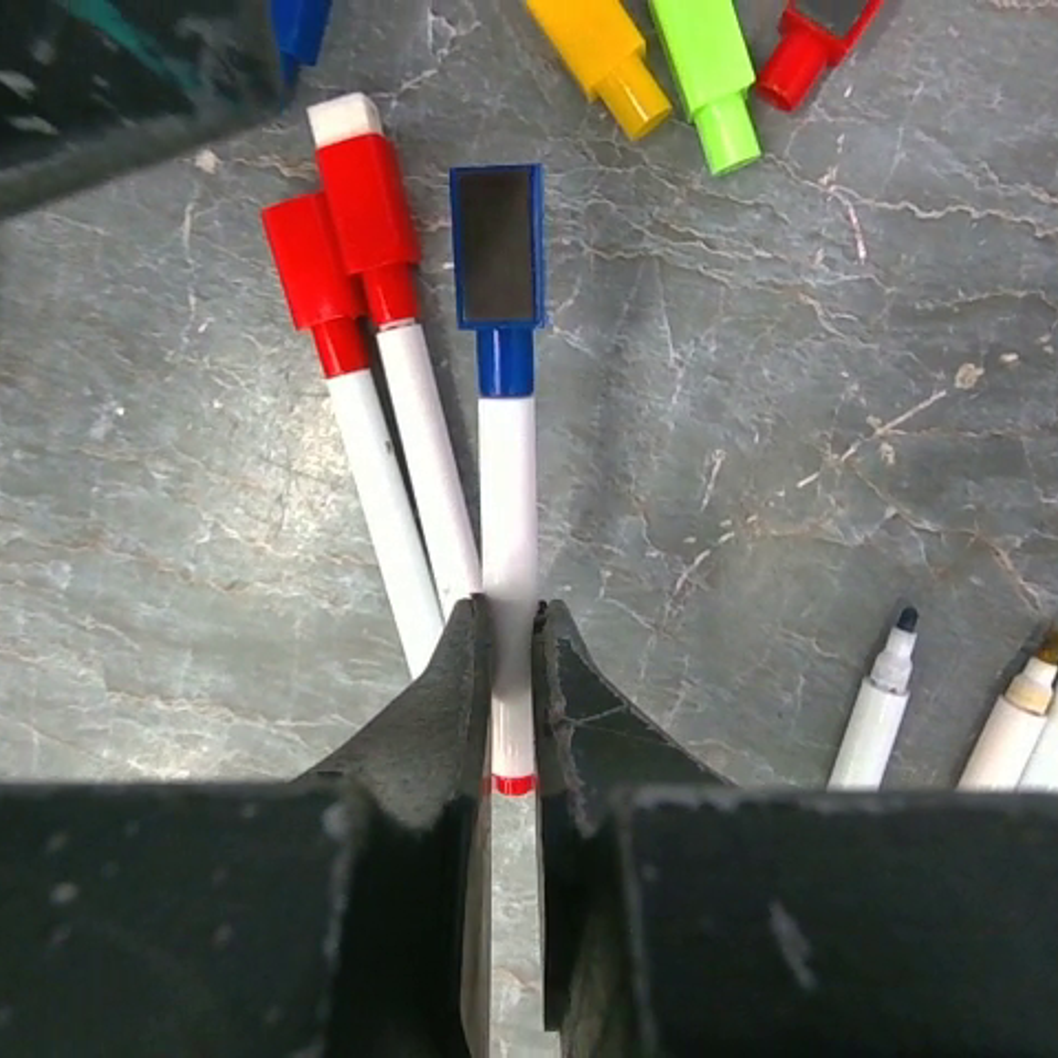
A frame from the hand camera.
> Compute the depth of the red cap at (322,298) in camera coordinates.
From where the picture was taken, the red cap at (322,298) is about 16.3 centimeters away.
> How long is the red cap at (322,298), as best you can tell?
Measured along its longest side, the red cap at (322,298) is about 3.3 centimeters.
> need distance the red cap at (322,298) to the green pen at (699,31)
From the red cap at (322,298) to the green pen at (699,31) it is 8.1 centimeters.
> Give your best guess for how wide the red cap at (322,298) is.
Width-wise, the red cap at (322,298) comes in at 1.3 centimeters.
> What is the depth value of the green pen at (699,31)?
The estimated depth of the green pen at (699,31) from the camera is 14.3 centimeters.
